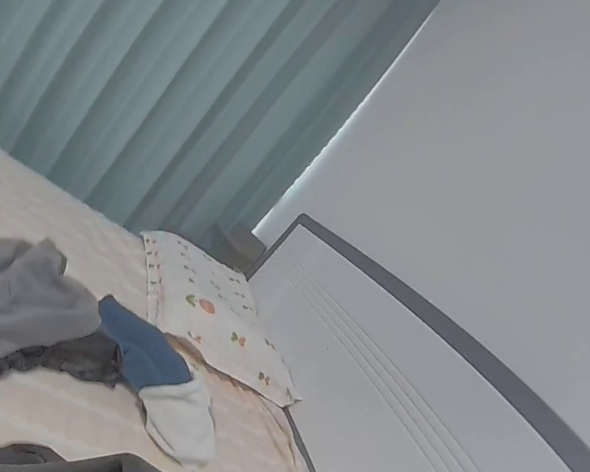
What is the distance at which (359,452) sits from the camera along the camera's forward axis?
74.8cm

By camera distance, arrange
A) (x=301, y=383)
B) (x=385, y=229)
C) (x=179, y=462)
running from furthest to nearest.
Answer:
1. (x=385, y=229)
2. (x=301, y=383)
3. (x=179, y=462)

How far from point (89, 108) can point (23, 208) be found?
2.529ft

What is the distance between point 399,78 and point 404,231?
890 millimetres

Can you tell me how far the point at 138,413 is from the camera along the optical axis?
0.520 m

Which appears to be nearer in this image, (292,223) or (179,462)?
(179,462)

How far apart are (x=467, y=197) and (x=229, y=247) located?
0.962 metres

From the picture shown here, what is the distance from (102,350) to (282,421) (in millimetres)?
545

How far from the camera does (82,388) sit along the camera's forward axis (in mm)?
460

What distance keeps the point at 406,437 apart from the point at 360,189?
2.921ft

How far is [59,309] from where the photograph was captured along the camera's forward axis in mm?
405

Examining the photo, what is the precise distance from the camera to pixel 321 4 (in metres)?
1.649

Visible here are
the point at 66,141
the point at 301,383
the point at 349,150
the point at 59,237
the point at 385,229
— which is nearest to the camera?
the point at 59,237

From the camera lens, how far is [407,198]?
1.213 metres

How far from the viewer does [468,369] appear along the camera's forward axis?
73.5cm

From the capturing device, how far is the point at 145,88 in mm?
1450

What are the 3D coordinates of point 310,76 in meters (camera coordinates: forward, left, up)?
(1.728, -0.098, 0.702)

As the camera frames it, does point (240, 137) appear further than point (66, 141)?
Yes

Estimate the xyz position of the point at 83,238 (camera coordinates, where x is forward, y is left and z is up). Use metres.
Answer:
(0.921, 0.558, 0.005)

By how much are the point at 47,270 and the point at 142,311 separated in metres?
0.437

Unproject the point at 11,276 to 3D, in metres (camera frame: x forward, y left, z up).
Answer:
(0.374, 0.340, -0.043)

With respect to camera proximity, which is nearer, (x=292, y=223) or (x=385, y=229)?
(x=385, y=229)

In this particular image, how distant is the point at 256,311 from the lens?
1.286m
